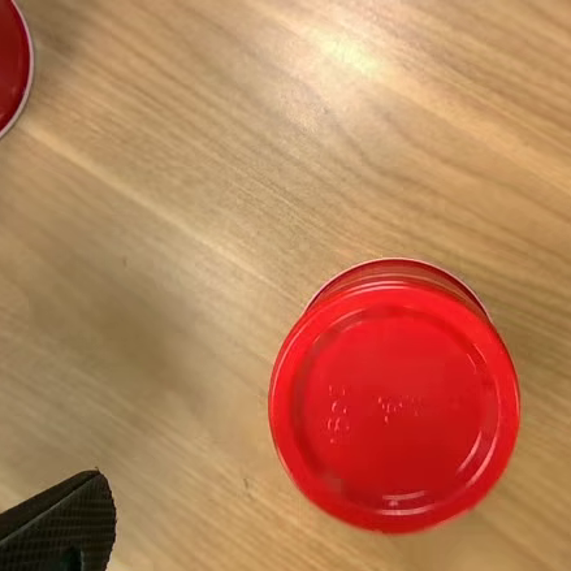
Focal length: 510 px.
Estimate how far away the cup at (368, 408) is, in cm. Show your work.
Physical span: about 6.0 cm
Opposite edges: (278, 454), (502, 342)
Span in the image = sqrt((502 - 278)^2 + (454 - 342)^2) = 250 px
Depth = focal length * physical span / span in the image = 510 * 6.0 / 250 = 12.2 cm
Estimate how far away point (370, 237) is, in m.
0.23
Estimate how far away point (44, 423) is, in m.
0.25
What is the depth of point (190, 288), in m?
0.24
